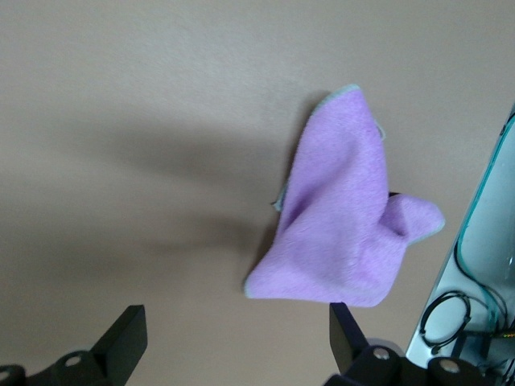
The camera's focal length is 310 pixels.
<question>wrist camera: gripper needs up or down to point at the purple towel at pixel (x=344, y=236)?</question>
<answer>up</answer>
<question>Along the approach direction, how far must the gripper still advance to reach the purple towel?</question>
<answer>8.4 cm</answer>
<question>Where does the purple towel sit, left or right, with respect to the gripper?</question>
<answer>right</answer>
